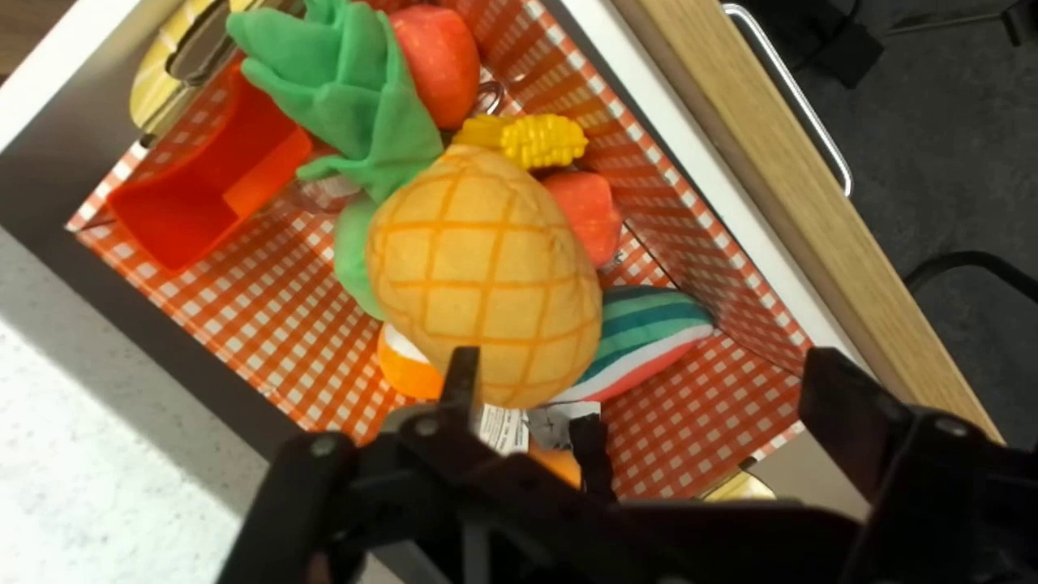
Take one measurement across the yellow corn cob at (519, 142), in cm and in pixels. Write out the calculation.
Physical size ≈ 5.5 cm
Edge pixels: (452, 143), (588, 142)
Apparent size = √((588 - 452)² + (143 - 142)²) = 136 px
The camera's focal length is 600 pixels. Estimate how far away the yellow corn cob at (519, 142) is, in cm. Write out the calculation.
Distance = focal length × physical size / apparent size = 600 × 5.5 / 136 = 24.3 cm
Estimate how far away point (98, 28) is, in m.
0.199
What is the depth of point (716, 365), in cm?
30.1
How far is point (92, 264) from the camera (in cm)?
22.5
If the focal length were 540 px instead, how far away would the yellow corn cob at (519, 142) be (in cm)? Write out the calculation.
Distance = focal length × physical size / apparent size = 540 × 5.5 / 136 = 21.8 cm
